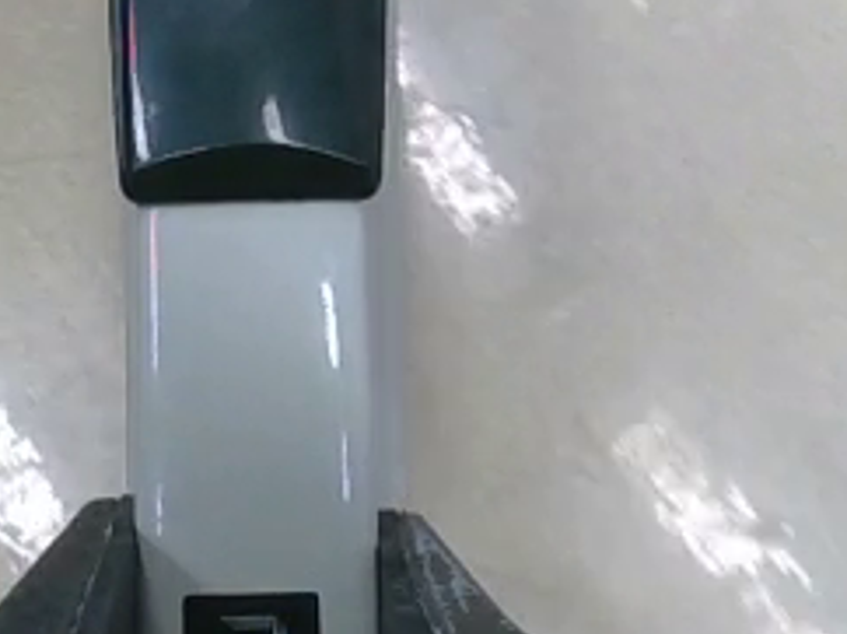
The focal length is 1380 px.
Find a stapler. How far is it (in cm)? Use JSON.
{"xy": [246, 218], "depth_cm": 12.8}
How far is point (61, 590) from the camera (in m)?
0.116
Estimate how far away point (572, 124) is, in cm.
19.7
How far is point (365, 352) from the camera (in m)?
0.129
